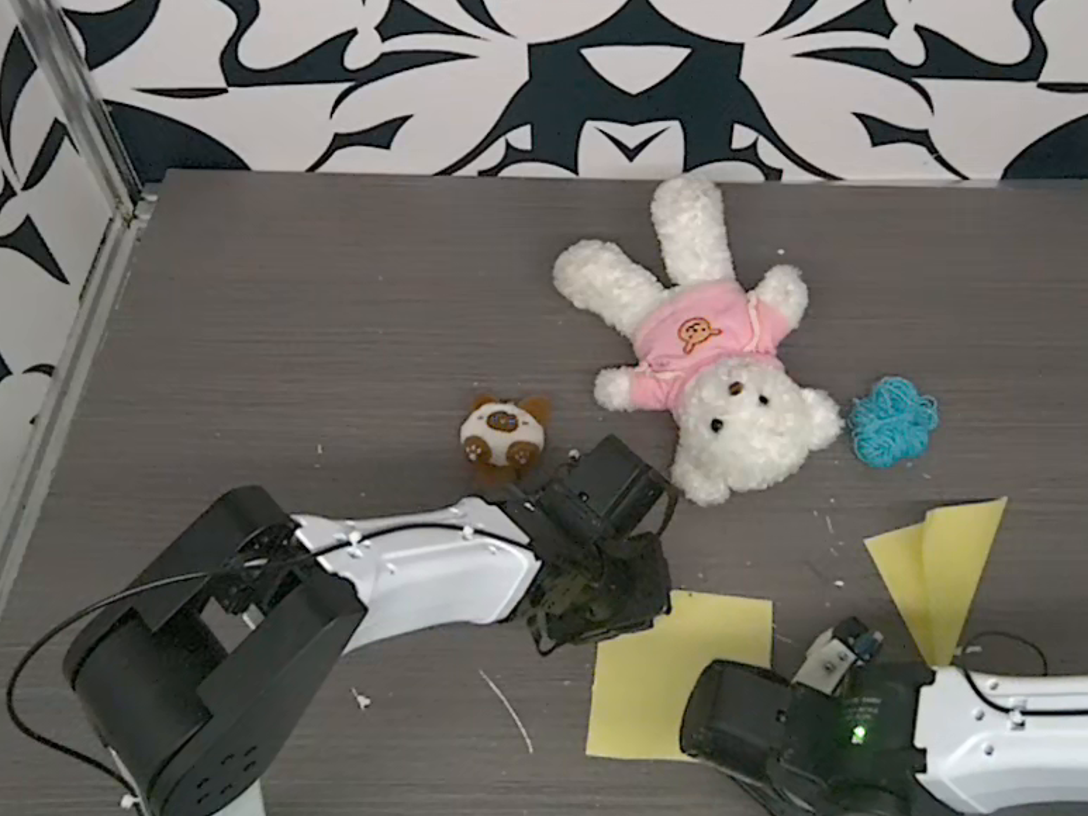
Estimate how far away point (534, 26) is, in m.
1.105
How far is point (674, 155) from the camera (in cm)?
123.9
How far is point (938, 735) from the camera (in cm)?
56.4
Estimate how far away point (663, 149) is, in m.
1.229
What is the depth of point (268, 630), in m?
0.520
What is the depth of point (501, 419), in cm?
99.4
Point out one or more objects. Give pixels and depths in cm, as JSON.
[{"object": "teal yarn bundle", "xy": [893, 426], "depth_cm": 100.0}]
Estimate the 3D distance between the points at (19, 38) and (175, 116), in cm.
17.3
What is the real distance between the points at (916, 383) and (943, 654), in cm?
25.9
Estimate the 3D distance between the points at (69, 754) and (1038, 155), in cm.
113.9
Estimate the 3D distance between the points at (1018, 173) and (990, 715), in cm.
86.7
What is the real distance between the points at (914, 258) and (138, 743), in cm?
95.7
